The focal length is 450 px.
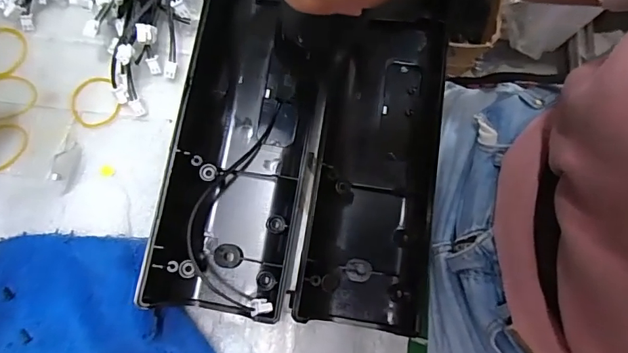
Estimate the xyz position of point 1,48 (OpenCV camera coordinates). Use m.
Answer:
(-0.185, -0.076, 0.261)

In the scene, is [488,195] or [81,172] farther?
[488,195]

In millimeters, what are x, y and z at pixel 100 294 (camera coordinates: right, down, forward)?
(-111, 62, 232)

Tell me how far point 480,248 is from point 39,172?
1.084 feet

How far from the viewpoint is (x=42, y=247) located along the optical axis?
9.07 inches

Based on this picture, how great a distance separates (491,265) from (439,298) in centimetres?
6.6

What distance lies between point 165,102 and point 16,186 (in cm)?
9.3

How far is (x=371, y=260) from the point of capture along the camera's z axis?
24.4 centimetres

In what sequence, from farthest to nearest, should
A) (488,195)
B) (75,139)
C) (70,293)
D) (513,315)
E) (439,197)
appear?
(439,197) > (488,195) > (513,315) > (75,139) > (70,293)

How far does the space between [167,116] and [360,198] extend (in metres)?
0.123

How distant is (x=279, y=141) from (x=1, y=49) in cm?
17.4

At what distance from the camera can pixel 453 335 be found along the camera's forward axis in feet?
1.382

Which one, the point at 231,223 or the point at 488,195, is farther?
the point at 488,195

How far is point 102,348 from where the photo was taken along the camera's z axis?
22.7 centimetres

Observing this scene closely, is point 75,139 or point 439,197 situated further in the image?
point 439,197

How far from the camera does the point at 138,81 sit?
26.4cm

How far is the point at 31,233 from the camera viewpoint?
0.769 feet

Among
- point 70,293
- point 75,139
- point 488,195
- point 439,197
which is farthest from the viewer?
point 439,197

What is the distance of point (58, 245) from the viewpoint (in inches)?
9.15

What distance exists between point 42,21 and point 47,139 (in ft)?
0.246

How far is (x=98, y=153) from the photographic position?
9.97 inches

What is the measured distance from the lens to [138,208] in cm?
24.7

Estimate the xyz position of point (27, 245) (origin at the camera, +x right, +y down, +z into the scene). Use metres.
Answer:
(-0.148, 0.035, 0.229)
